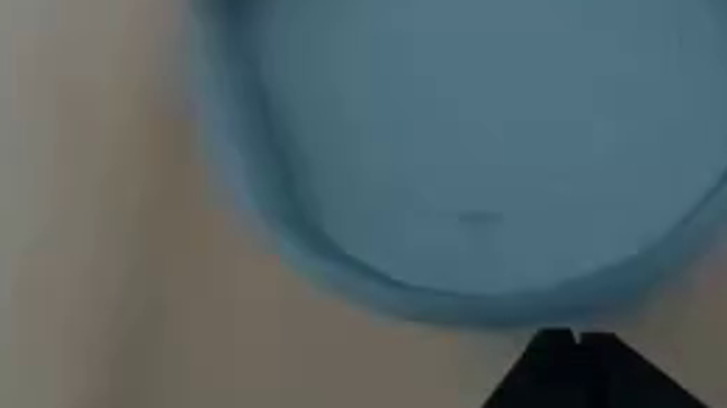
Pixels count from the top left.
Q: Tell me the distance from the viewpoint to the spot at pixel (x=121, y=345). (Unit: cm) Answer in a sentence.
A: Its depth is about 15.8 centimeters.
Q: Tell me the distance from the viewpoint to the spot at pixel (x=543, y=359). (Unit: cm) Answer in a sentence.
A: Its depth is about 9.6 centimeters.
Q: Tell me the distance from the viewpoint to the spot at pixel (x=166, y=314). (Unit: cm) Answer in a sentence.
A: Its depth is about 15.7 centimeters.
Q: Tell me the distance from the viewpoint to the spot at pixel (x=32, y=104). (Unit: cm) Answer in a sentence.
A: Its depth is about 16.5 centimeters.
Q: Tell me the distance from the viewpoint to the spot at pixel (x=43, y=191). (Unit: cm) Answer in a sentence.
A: Its depth is about 16.4 centimeters.
